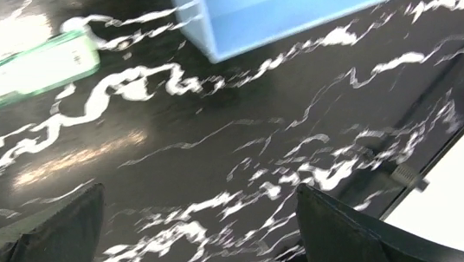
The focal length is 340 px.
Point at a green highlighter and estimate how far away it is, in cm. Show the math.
Position in the image: (68, 57)
Opposite edges: (17, 54), (33, 94)
Apparent span = sqrt((33 - 17)^2 + (94 - 54)^2) = 43 px
Real span: about 2.6 cm
Depth = focal length * real span / apparent span = 340 * 2.6 / 43 = 20.6 cm
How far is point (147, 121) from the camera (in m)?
0.243
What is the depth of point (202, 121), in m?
0.254
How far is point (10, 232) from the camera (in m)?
0.093
